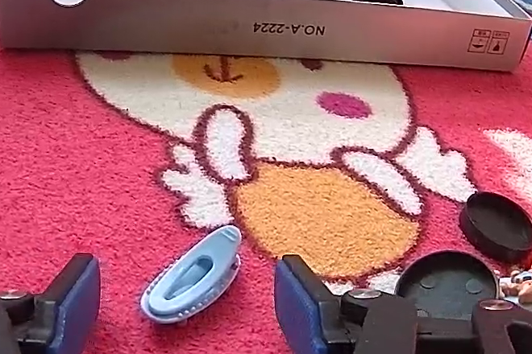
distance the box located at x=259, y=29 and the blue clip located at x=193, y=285 15.8 cm
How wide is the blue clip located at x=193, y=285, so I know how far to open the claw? 1.7 cm
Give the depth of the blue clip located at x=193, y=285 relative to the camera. 17.2 cm
